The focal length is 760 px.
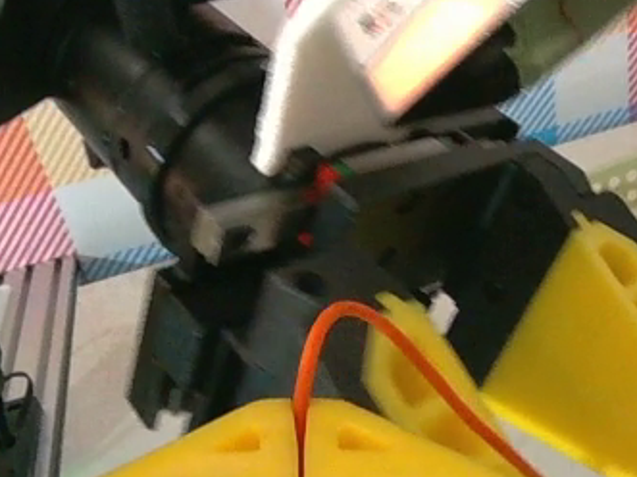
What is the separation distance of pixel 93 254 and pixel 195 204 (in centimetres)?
63.4

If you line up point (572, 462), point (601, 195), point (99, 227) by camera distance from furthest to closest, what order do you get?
point (99, 227) > point (572, 462) > point (601, 195)

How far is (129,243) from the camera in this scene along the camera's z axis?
0.769 meters

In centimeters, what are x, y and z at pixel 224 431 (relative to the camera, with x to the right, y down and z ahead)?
(-1.0, 2.1, 8.4)

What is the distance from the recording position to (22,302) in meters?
0.698

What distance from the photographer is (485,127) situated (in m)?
0.184

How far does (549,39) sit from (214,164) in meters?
0.075

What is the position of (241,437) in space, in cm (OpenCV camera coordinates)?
(-0.8, 2.1, 8.4)

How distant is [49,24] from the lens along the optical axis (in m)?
0.206

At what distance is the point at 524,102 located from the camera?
79.9cm

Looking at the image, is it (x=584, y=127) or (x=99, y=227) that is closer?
(x=99, y=227)

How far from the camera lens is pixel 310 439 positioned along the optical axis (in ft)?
0.270

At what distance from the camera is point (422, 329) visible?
0.133 m

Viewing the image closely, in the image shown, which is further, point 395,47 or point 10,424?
point 10,424

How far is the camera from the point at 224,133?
17.1cm

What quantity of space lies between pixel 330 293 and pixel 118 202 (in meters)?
0.646

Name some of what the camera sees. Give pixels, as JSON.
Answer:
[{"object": "orange-red cable", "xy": [301, 399]}]

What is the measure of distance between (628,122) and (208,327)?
0.801 m
